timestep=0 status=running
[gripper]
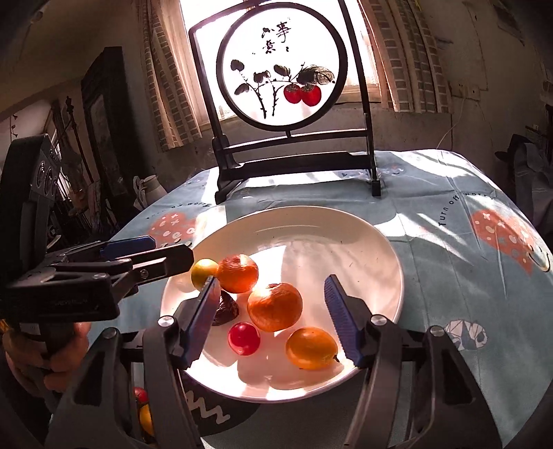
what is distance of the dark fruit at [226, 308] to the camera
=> Close to 7.5 inches.
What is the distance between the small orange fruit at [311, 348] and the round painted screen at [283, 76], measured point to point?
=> About 17.4 inches, straight-line.
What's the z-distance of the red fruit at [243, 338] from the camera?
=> Approximately 6.1 inches.
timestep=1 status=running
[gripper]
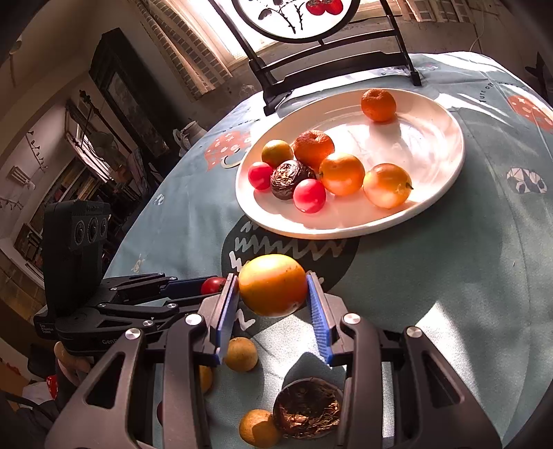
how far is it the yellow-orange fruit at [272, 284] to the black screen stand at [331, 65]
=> They're about 19.1 inches apart.
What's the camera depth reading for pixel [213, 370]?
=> Approximately 5.6 inches.
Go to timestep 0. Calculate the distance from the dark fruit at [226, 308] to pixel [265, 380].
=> roughly 3.1 inches
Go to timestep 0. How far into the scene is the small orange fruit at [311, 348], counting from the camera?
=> Roughly 5.1 inches from the viewpoint.
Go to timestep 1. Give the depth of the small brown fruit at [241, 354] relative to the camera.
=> 4.9 inches or so.
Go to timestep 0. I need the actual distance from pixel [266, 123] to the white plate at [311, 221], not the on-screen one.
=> About 10.6 inches apart.
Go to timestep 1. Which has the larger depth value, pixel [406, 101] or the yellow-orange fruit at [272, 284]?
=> Pixel [406, 101], I'd say.
